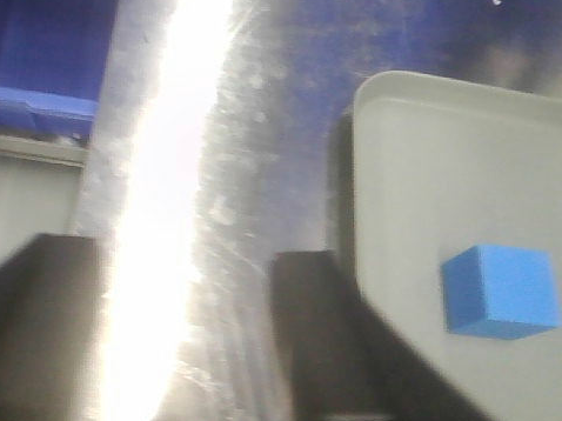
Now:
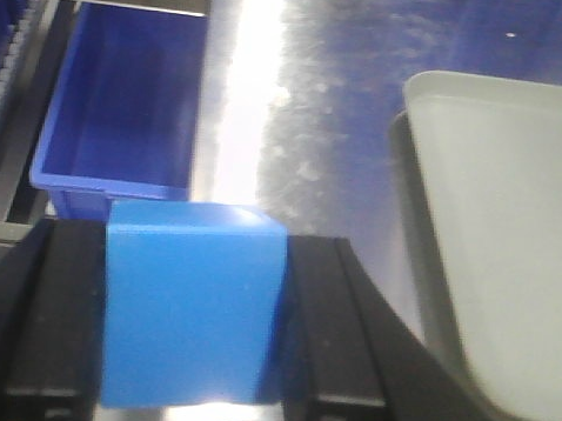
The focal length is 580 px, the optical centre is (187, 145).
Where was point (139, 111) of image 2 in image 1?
out of view
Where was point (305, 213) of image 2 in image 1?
[216, 272]
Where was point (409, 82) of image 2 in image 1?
[365, 85]
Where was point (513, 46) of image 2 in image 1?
[494, 19]
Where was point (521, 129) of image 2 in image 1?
[485, 150]
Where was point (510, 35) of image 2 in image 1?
[496, 3]
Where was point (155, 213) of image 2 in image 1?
moved
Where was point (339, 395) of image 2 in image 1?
on the gripper
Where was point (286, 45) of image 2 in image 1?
[220, 12]
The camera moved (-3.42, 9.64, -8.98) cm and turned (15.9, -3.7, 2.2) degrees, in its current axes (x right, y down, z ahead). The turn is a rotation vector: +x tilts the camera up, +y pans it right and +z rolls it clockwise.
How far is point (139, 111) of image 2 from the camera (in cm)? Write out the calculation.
Match in image 1: out of view, so can't triangulate
Depth ≈ 111.2 cm
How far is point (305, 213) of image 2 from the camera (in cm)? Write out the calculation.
Match in image 1: (216, 272)
Lens distortion: small
Without the rotation = (216, 272) rotated by (-15.9, 3.7, -2.2) degrees = (268, 456)
Parallax in y = 456 − 213 = 243 px
Pixels from centre = 456 − 145 = 311 px
Depth = (focal length × move down − pixels from centre × move ahead) / parallax = (580 × 9.64 − 311 × (-8.98)) / 243 = (5591.2 − (-2792.78)) / 243 = 8383.98 / 243 = 34.5 cm
